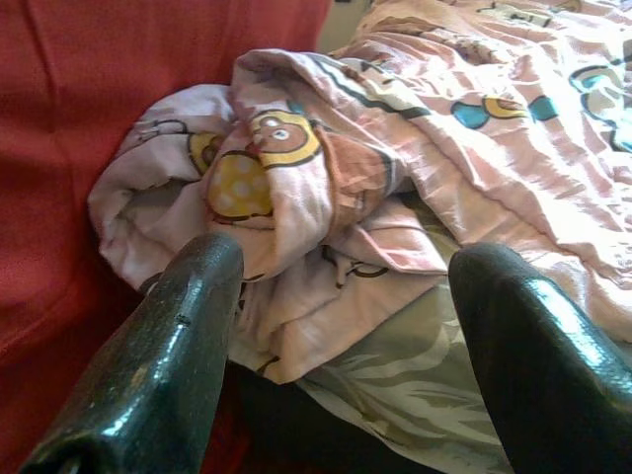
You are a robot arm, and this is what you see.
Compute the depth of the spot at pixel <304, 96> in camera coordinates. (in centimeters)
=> Around 37.4 centimeters.
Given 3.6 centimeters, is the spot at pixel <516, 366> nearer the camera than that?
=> Nope.
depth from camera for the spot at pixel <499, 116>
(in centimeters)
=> Around 48.4 centimeters.
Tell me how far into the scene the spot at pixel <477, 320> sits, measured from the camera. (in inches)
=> Around 3.5 inches.
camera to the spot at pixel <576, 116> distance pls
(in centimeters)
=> Around 51.1 centimeters.
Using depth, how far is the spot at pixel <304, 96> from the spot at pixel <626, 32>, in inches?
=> Around 24.7 inches.
